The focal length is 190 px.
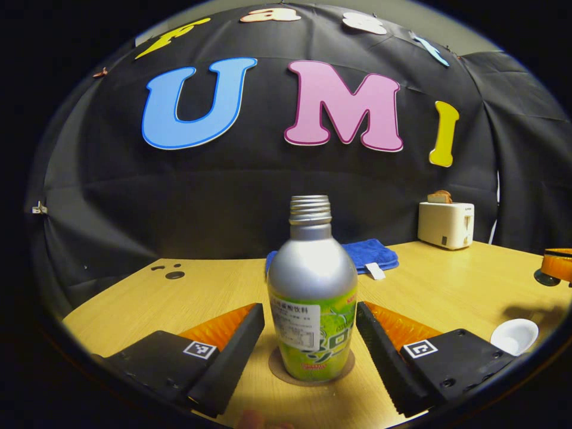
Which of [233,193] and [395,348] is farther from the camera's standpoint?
[233,193]

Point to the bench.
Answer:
(453,286)

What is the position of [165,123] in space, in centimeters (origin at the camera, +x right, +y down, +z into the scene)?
(-33.9, -27.9, 38.8)

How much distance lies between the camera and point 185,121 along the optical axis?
0.389 metres

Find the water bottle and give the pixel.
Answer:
(313, 298)

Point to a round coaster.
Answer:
(279, 369)

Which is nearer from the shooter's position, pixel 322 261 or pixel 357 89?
pixel 322 261

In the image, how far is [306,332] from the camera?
0.100m

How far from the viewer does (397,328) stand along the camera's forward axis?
0.271 feet

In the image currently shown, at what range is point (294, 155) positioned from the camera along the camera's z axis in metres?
0.436

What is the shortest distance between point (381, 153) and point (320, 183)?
195 millimetres

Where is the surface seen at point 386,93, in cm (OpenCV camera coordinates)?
(27.7, -40.5, 38.9)

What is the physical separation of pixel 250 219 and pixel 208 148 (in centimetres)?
23.4

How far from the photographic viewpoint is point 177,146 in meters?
0.405

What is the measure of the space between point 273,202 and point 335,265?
358 millimetres

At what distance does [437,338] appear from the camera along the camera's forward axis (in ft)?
0.172

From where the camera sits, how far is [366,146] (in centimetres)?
42.3

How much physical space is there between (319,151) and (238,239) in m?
0.319

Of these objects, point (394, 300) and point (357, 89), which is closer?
point (394, 300)

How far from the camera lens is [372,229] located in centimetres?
47.3
